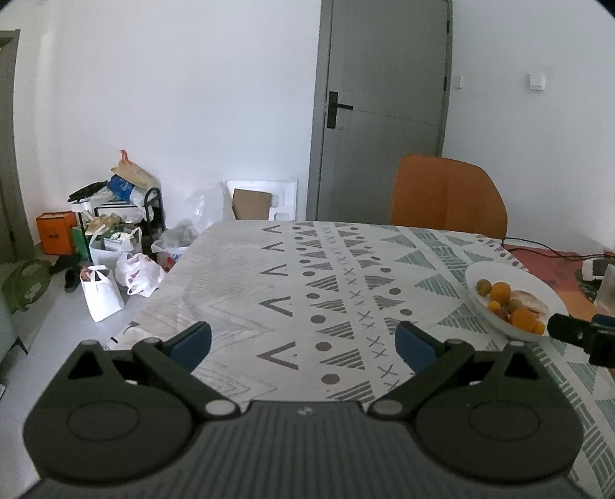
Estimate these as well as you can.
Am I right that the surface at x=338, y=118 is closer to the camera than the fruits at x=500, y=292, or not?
no
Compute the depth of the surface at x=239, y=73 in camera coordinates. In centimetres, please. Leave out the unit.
143.3
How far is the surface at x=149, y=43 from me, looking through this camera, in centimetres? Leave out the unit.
124.8
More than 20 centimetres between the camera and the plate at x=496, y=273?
yes
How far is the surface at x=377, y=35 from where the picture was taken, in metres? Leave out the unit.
1.331
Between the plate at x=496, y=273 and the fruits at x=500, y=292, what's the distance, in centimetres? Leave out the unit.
8.1
